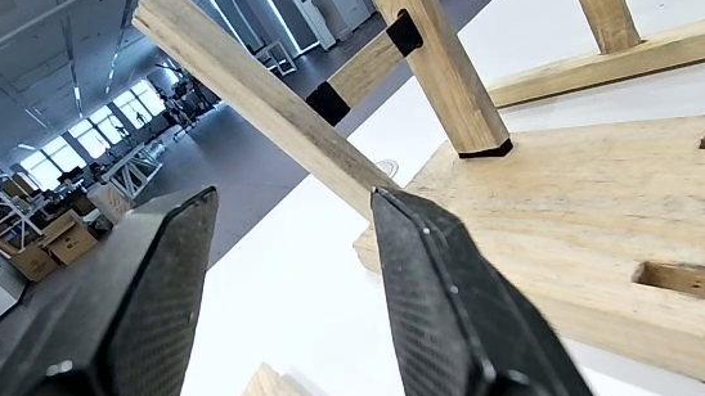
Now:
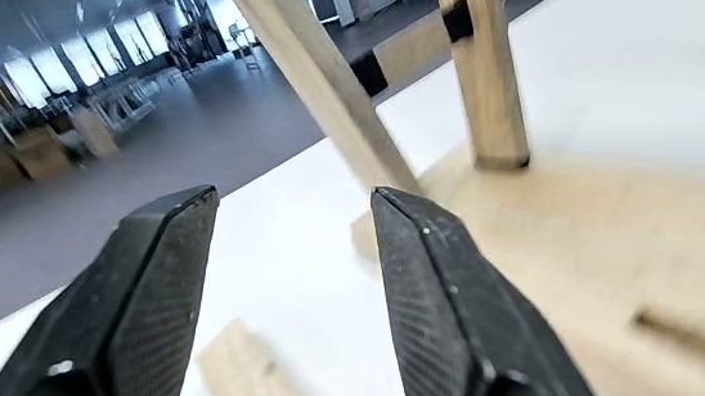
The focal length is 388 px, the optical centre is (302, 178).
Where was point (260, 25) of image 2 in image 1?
[213, 83]
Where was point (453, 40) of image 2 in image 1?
[405, 54]
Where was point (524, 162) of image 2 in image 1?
[505, 147]
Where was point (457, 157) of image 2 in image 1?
[442, 157]
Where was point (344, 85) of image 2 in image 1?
[303, 120]
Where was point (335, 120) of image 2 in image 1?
[305, 153]
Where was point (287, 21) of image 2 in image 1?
[239, 74]
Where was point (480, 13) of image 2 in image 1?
[424, 23]
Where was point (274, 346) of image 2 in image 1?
[300, 382]
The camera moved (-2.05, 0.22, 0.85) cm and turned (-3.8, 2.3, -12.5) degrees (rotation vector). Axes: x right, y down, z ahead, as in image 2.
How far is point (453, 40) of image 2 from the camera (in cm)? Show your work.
In image 1: (405, 54)
Lens distortion: small
Corrected for the turn = (405, 54) rotated by (3.8, -2.3, 12.5) degrees = (418, 51)
Shift in x = 418 - 453 = -35 px
Pixels from centre = 418 - 302 = 116 px
Depth = (focal length × move right - pixels from centre × move ahead) / shift = (388 × (-2.05) - 116 × 0.85) / (-35) = (-795.4 - 98.6) / (-35) = -894 / (-35) = 25.5 cm
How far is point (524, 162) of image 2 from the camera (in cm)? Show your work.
In image 1: (505, 147)
Lens distortion: small
Corrected for the turn = (505, 147) rotated by (3.8, -2.3, 12.5) degrees = (491, 164)
Shift in x = 491 - 524 = -33 px
Pixels from centre = 491 - 302 = 189 px
Depth = (focal length × move right - pixels from centre × move ahead) / shift = (388 × (-2.05) - 189 × 0.85) / (-33) = (-795.4 - 160.65) / (-33) = -956.05 / (-33) = 29.0 cm
